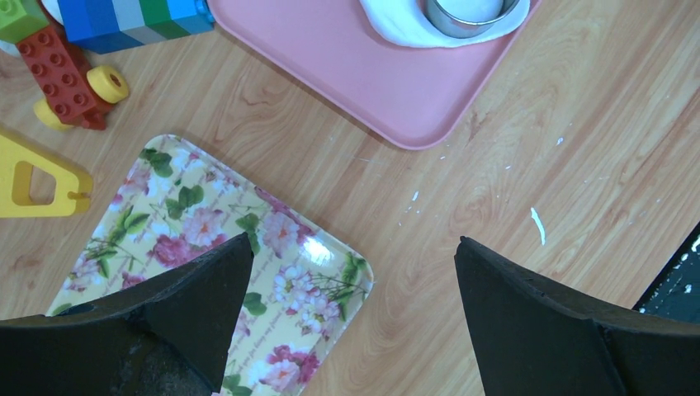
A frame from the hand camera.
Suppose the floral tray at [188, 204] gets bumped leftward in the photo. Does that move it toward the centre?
no
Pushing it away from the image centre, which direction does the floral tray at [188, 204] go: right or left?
left
